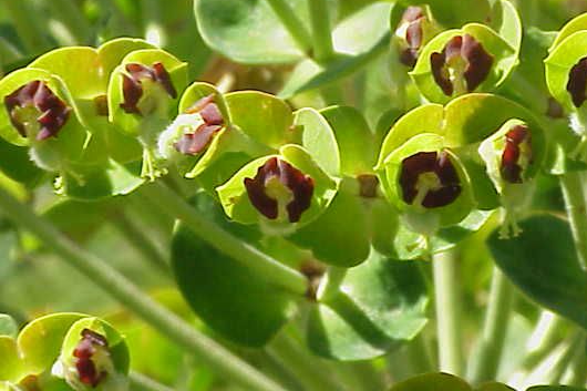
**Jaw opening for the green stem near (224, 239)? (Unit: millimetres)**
approximately 2 mm

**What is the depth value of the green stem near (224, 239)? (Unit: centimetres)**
approximately 21.7 cm

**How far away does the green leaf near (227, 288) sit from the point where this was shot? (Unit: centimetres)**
approximately 23.2 cm

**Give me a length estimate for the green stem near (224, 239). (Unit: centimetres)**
approximately 1.8 cm

